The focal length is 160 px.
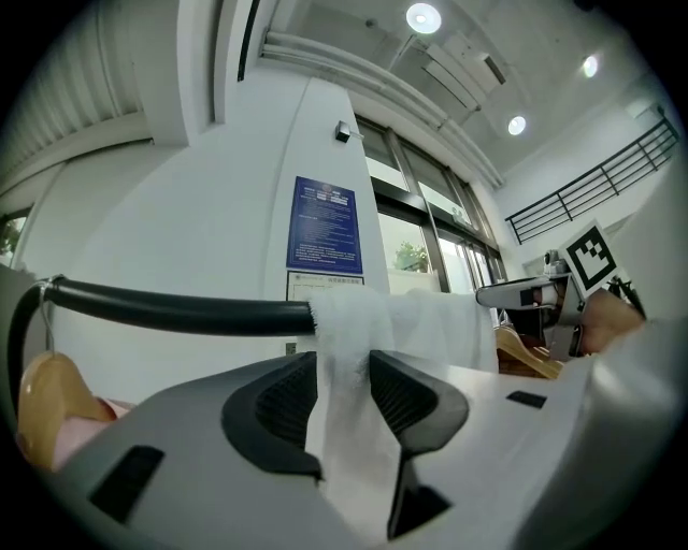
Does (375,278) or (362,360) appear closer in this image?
(362,360)

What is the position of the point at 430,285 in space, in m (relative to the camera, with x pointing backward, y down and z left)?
(-1.346, 0.096, -0.766)

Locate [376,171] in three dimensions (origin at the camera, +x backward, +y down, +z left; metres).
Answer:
(-1.666, -1.190, -0.371)

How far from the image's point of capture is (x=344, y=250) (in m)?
0.645

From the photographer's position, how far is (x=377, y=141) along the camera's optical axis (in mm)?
2089

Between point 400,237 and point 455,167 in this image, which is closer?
point 400,237

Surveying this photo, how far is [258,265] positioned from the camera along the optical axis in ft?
1.622

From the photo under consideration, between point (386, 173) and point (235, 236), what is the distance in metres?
1.878

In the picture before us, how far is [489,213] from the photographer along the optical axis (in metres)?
3.007

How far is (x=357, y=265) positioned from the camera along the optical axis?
64.9cm

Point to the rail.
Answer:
(172, 309)

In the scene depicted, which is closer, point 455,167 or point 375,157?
point 375,157

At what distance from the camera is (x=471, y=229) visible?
201.6 cm

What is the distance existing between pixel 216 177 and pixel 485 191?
16.653 ft

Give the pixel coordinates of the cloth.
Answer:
(430, 323)

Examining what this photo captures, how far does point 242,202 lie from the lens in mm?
533

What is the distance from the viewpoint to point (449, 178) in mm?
2850

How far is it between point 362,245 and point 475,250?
2345mm

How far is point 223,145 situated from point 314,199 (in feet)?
1.898
